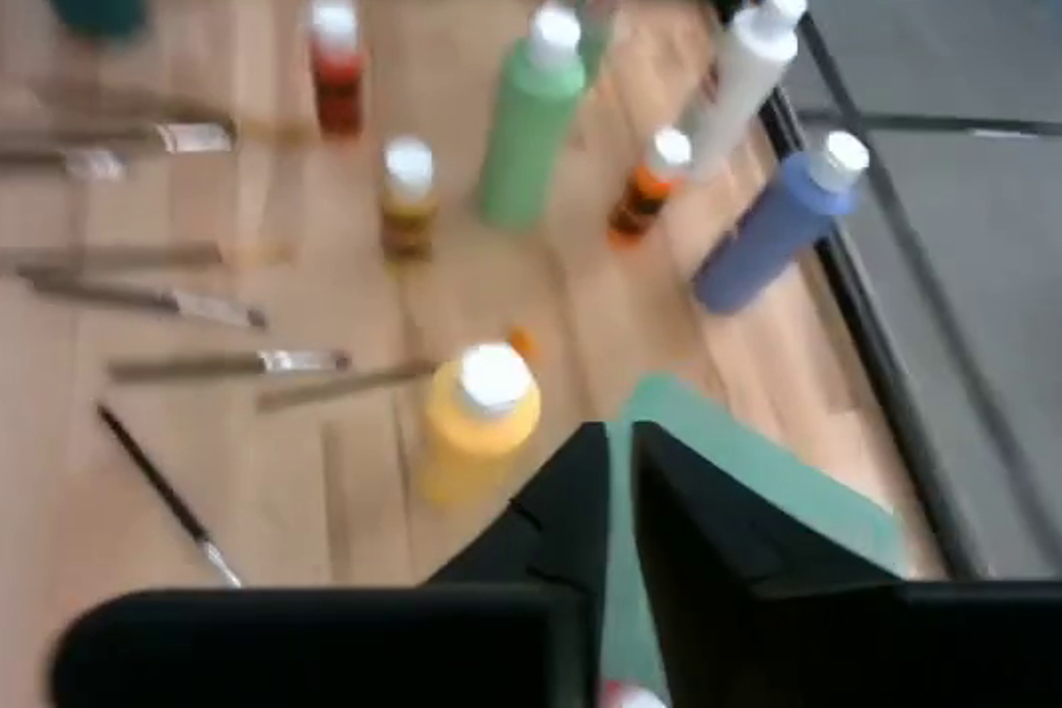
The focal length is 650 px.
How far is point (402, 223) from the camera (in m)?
0.397
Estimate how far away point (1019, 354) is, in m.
1.789
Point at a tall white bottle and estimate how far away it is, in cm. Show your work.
Position in the image: (758, 48)
Opposite edges: (711, 66), (766, 95)
Size in pixels = sqrt((766 - 711)^2 + (95 - 66)^2) = 62 px
Actual size ≈ 4.6 cm
Depth = focal length * actual size / size in pixels = 650 * 4.6 / 62 = 48.2 cm
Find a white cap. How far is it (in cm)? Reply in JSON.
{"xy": [838, 162], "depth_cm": 36.8}
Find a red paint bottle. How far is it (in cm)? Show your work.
Position in the image: (339, 60)
Opposite edges: (311, 65), (362, 65)
Size in pixels = 362 - 311 = 51 px
Actual size ≈ 3.3 cm
Depth = focal length * actual size / size in pixels = 650 * 3.3 / 51 = 42.1 cm
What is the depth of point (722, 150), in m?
0.523
